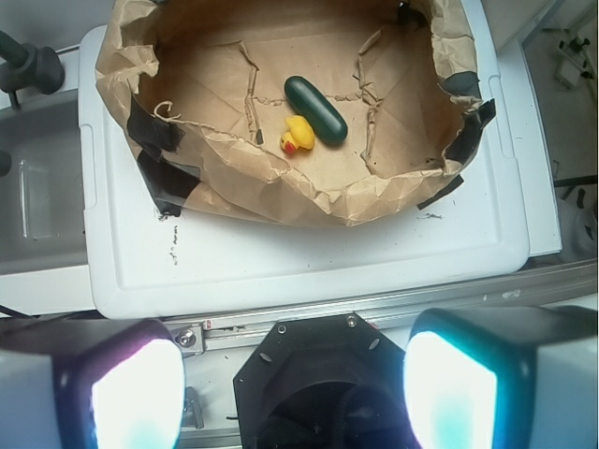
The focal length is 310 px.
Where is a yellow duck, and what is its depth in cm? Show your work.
Position in the image: (300, 135)
Edge pixels: (292, 116), (298, 147)
Apparent size = √((298 − 292)² + (147 − 116)²) = 32 px
True size ≈ 2.8 cm
Distance from the camera = focal length × true size ÷ apparent size = 310 × 2.8 ÷ 32 = 27.1 cm
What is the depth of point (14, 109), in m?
0.302
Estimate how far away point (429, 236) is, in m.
0.279
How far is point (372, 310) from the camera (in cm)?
27.7
